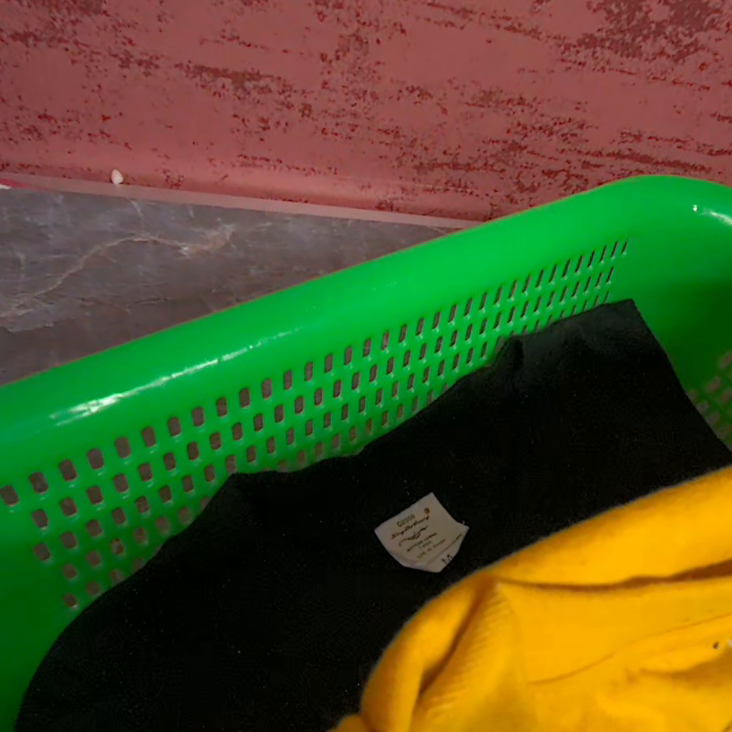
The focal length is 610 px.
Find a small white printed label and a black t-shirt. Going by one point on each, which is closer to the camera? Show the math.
Small white printed label: pixel (422, 535), depth ≈ 23.7 cm
Black t-shirt: pixel (183, 697), depth ≈ 18.4 cm
Compare the depths: 18.4 < 23.7
Closer: black t-shirt
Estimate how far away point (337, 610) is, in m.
0.209
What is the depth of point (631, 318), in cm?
27.5
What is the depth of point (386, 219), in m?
0.376
